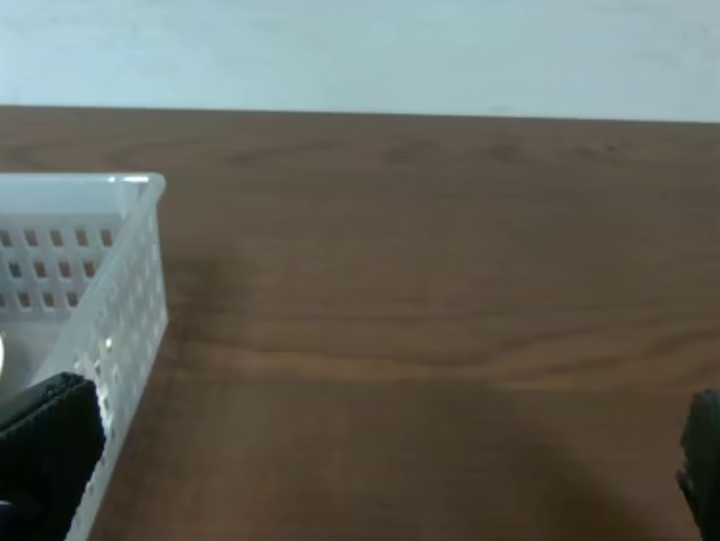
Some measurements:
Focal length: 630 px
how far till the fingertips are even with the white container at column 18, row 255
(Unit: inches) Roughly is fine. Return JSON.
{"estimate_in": 9}
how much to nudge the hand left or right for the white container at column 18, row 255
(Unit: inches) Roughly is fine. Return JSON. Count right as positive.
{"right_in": -8}
